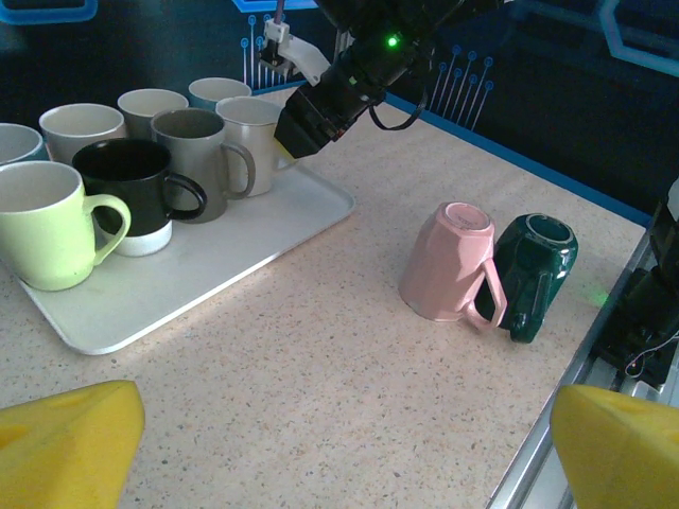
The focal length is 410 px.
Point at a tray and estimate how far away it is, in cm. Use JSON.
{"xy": [131, 296], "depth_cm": 40.7}
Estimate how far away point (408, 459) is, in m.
0.33
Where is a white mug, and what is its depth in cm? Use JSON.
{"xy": [71, 126], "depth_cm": 46.3}
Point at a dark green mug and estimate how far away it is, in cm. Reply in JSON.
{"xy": [536, 249], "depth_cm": 39.5}
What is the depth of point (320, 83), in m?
0.42
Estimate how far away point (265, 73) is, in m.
0.87
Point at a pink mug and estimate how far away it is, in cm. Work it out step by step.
Location: (451, 259)
Opposite edges: (443, 321), (484, 213)
Span in pixels = sqrt((484 - 443)**2 + (321 - 213)**2) = 116 px
Actual span ~ 12.2 cm
Depth = focal length * actual span / span in pixels = 410 * 12.2 / 116 = 43.1 cm
